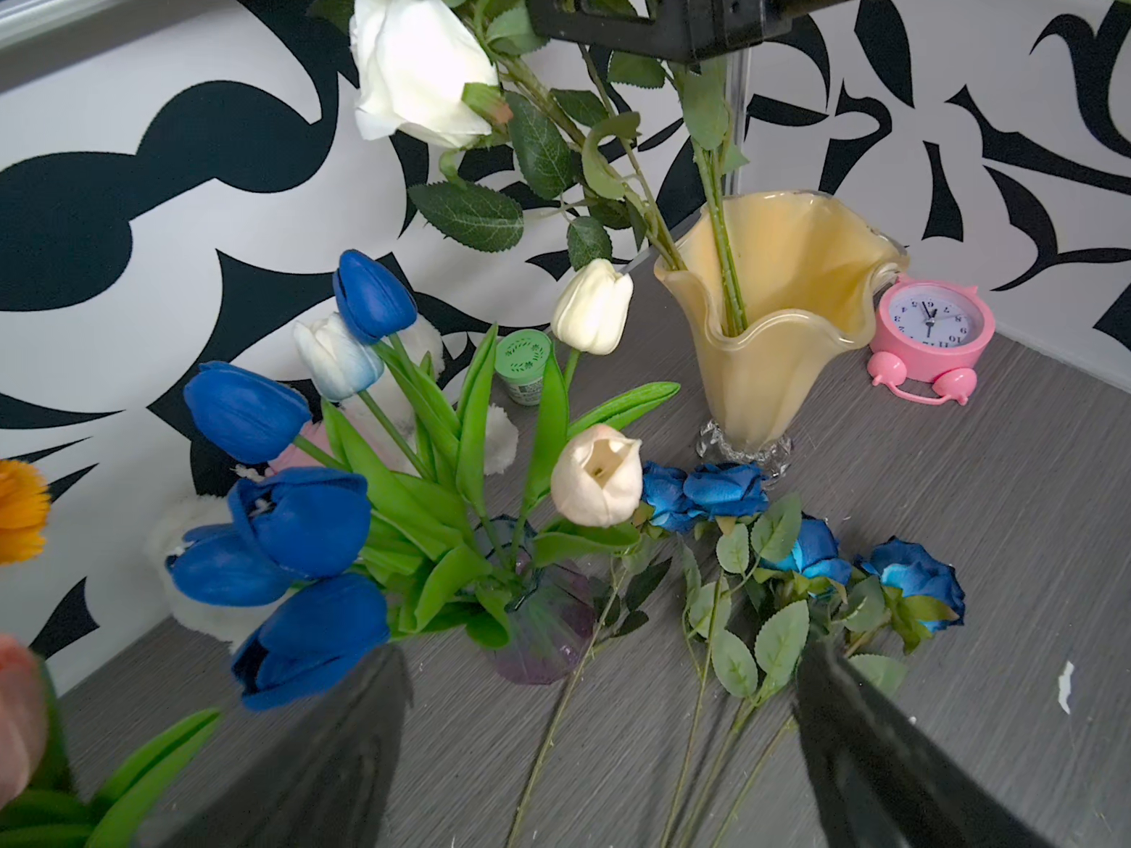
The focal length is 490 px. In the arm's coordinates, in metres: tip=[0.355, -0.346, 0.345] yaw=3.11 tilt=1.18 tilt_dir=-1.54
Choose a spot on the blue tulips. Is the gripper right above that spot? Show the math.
Blue tulips: at (304, 520)
Spot straight below the gripper: (661, 792)
Gap right in the image ≈ -0.093 m
Gap up in the image ≈ 0.047 m
Image right, in the arm's axes = (cos(yaw), sin(yaw)) = (cos(3.11), sin(3.11)) = (-1.000, 0.032)
Image up, in the arm's axes = (-sin(yaw), cos(yaw)) = (-0.032, -1.000)
Move = gap right × image right + gap up × image up = -0.093 × (-1.000, 0.032) + 0.047 × (-0.032, -1.000) = (0.091, -0.050) m
Target = tip + move = (0.355, -0.346) + (0.091, -0.050) = (0.446, -0.396) m
Length of the move = √(0.091² + (-0.050)²) = 0.104 m
Lined up (within 0.02 m)? 0.104 ≥ 0.02, so no
